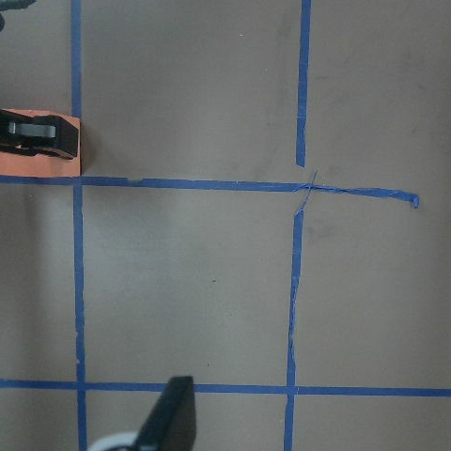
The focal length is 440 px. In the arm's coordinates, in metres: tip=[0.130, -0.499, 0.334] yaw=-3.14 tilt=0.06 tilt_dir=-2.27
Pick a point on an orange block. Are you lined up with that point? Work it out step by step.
Orange block: pixel (40, 164)
Spot straight below the gripper: (293, 260)
Error right in the image ≈ -0.261 m
Error up in the image ≈ 0.110 m
Image right, in the arm's axes = (cos(yaw), sin(yaw)) = (cos(-3.14), sin(-3.14)) = (-1.000, -0.002)
Image up, in the arm's axes = (-sin(yaw), cos(yaw)) = (0.002, -1.000)
Move = error right · image right + error up · image up = -0.261 · (-1.000, -0.002) + 0.110 · (0.002, -1.000) = (0.261, -0.109) m
Target = tip + move = (0.130, -0.499) + (0.261, -0.109) = (0.391, -0.608) m
Length of the move = √(0.261² + (-0.109)²) = 0.283 m
Lined up (within 0.02 m)? 0.283 ≥ 0.02, so no
